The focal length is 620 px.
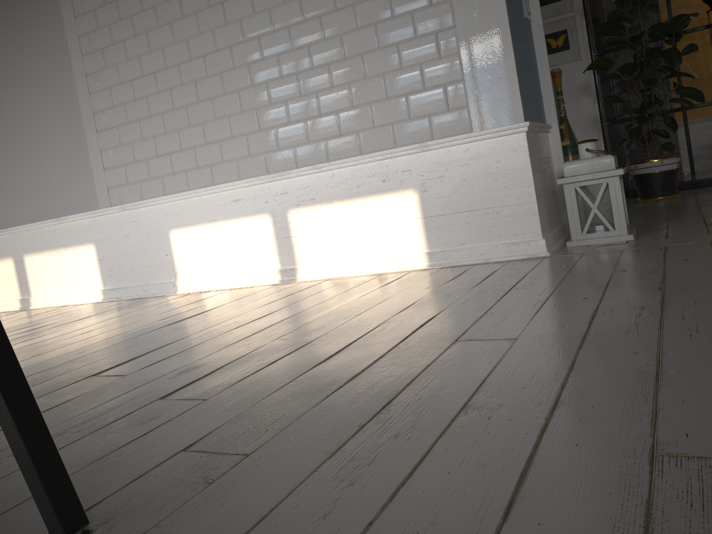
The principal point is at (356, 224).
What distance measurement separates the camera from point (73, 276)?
13.7 feet

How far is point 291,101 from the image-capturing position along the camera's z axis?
3.20 meters

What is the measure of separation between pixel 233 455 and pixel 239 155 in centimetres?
248

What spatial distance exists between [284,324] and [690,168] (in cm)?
404

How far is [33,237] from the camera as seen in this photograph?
4.32 m

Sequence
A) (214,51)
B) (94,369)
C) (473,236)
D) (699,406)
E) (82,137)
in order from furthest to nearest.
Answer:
1. (82,137)
2. (214,51)
3. (473,236)
4. (94,369)
5. (699,406)

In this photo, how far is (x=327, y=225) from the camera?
10.6 ft

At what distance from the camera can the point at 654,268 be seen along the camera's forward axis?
2.05 m

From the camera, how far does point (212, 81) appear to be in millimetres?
3411

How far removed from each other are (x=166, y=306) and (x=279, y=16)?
1620 mm

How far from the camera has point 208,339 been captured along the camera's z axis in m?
2.15

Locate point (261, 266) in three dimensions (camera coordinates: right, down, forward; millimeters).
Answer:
(-532, 234, 3447)

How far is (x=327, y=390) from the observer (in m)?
1.34

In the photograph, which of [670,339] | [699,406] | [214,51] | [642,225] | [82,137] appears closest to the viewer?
[699,406]

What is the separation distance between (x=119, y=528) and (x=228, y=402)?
0.51 m

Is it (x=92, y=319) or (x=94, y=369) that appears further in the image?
(x=92, y=319)

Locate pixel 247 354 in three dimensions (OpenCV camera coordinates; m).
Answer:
(-0.32, 0.38, 1.81)

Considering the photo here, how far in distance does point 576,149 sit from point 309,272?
266 cm

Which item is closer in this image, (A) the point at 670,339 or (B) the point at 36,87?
(A) the point at 670,339

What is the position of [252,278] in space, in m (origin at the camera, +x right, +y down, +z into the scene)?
(-0.59, 0.30, 3.47)

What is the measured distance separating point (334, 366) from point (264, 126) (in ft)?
6.63

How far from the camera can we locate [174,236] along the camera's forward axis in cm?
372

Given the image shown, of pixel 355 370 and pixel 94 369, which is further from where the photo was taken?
pixel 94 369
